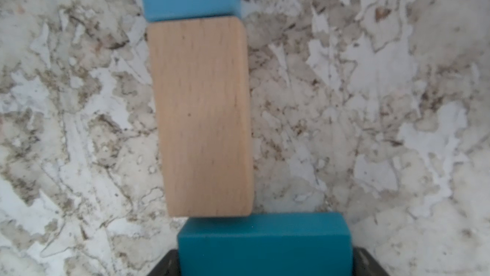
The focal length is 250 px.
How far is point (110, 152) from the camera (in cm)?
9.8
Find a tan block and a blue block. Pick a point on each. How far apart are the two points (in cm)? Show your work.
Tan block: at (197, 49), depth ≈ 7.6 cm
Blue block: at (271, 263), depth ≈ 8.3 cm
Difference across the image ≈ 6.8 cm
Depth difference = 8.3 - 7.6 = 0.7 cm
Total distance = √(difference across the image² + depth difference²) = √(6.8² + 0.7²) = 6.8 cm
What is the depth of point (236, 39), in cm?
7.5
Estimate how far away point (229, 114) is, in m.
0.078
